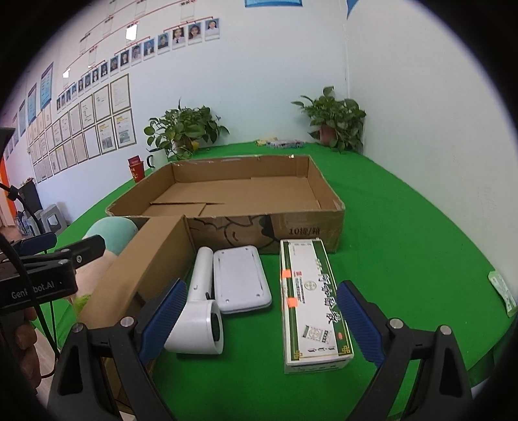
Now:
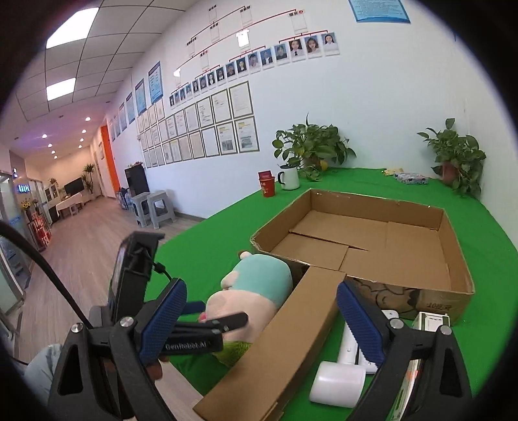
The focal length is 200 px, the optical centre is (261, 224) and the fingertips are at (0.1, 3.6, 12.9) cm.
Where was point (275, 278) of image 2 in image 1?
[118, 231]
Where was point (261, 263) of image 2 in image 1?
[107, 222]
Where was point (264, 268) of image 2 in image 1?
[109, 225]
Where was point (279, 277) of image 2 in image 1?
[122, 231]
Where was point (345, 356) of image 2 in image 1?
[192, 294]
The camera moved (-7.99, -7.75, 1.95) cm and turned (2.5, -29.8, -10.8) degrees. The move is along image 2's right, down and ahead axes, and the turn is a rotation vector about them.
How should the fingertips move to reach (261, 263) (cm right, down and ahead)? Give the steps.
Match in image 1: (107, 222)
Lens distortion: too large to triangulate
Estimated depth ≈ 29.2 cm
Right of the camera = (x − centre x) × depth ÷ focal length = (261 − 261) × 29.2 ÷ 200 = 0.0 cm
Down from the camera = (y − centre y) × depth ÷ focal length = (263 − 224) × 29.2 ÷ 200 = 5.7 cm
From the fingertips = (right, down, depth) − fingertips = (0.0, 5.7, 29.2) − (0.1, 3.6, 12.9) = (-0.1, 2.1, 16.3) cm
Between the fingers? no
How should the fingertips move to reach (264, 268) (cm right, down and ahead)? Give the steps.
Match in image 1: (109, 225)
Lens distortion: too large to triangulate
Estimated depth ≈ 28.4 cm
Right of the camera ≈ 0.5 cm
Down from the camera ≈ 6.4 cm
From the fingertips = (right, down, depth) − fingertips = (0.5, 6.4, 28.4) − (0.1, 3.6, 12.9) = (0.4, 2.8, 15.5) cm
Between the fingers? no
